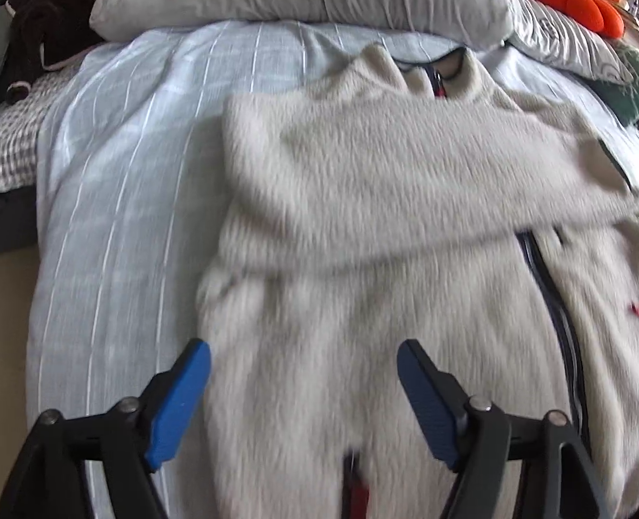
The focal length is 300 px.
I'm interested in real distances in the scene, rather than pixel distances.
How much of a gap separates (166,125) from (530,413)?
445 mm

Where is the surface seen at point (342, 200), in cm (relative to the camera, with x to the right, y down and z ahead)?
(1.8, -4.5, 22.7)

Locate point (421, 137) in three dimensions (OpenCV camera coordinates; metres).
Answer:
(0.096, -0.115, 0.256)

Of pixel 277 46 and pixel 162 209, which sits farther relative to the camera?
pixel 277 46

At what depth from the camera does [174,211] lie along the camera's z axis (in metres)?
0.238

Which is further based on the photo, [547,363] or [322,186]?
[322,186]

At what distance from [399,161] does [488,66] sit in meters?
0.373

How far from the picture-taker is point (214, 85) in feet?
1.079

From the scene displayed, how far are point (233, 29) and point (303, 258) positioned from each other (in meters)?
0.463

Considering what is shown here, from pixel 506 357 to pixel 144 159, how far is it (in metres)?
0.369

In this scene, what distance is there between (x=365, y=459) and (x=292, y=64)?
435 mm

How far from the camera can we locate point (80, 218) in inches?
9.25

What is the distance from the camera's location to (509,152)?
252mm

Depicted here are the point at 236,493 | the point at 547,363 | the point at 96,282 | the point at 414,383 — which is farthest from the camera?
the point at 96,282

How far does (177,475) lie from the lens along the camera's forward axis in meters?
0.147

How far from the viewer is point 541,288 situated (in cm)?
19.7

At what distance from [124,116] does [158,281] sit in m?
0.274

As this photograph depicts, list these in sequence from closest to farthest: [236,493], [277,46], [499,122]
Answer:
[236,493]
[499,122]
[277,46]

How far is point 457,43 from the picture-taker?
1.327 feet

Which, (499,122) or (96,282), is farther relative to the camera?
(499,122)

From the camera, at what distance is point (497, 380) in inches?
6.20

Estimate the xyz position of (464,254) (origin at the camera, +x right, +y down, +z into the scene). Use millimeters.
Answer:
(105, -4, 201)

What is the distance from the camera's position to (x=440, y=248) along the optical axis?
20.3cm
